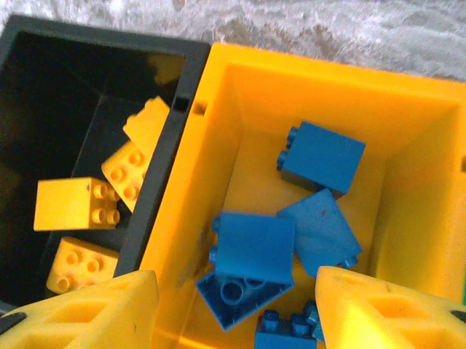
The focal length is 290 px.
distance camera the yellow brick @ (125, 167)
No need to be exact. Depth: 19 cm.
To pick up the yellow lego @ (70, 203), how wide is it across? No need to be exact. I'd say 3 cm.
